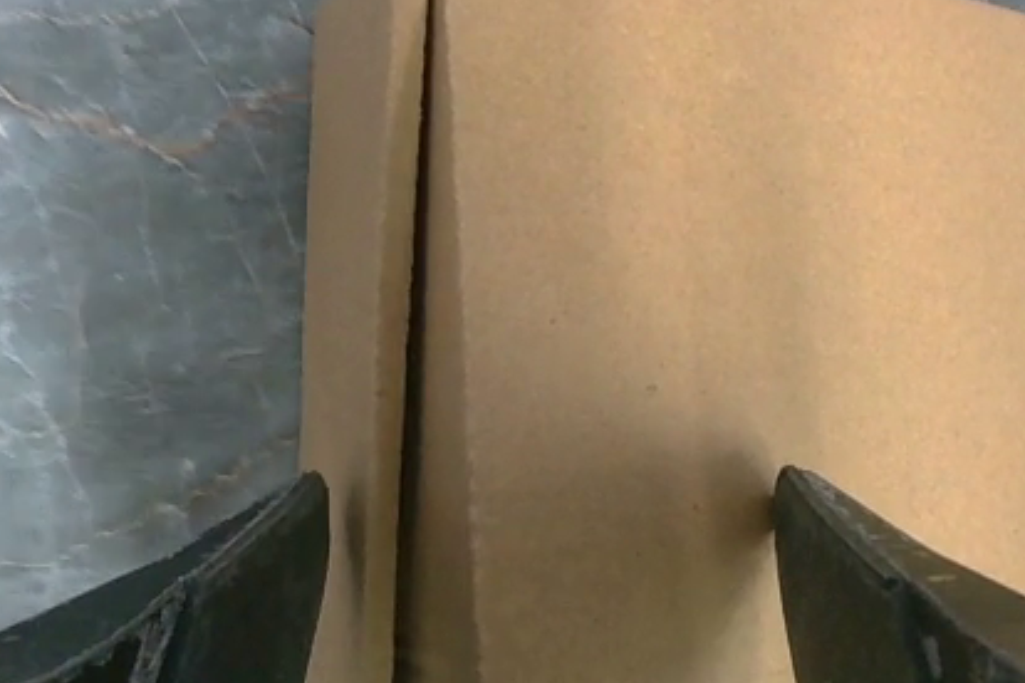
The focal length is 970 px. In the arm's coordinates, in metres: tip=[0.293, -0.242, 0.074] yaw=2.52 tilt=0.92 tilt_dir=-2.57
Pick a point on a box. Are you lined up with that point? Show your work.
Box: at (684, 209)
Going straight down, the gripper lands at: (547, 495)
Offset right in the image ≈ 0.020 m
Offset up in the image ≈ 0.044 m
Image right, in the arm's axes = (cos(yaw), sin(yaw)) = (cos(2.52), sin(2.52)) = (-0.813, 0.582)
Image up, in the arm's axes = (-sin(yaw), cos(yaw)) = (-0.582, -0.813)
Move = offset right * image right + offset up * image up = 0.020 * (-0.813, 0.582) + 0.044 * (-0.582, -0.813) = (-0.042, -0.024) m
Goal = tip + move = (0.293, -0.242) + (-0.042, -0.024) = (0.251, -0.266) m
Distance to move = sqrt((-0.042)^2 + (-0.024)^2) = 0.048 m
Lined up (within 0.02 m)? 0.048 >= 0.02, so no
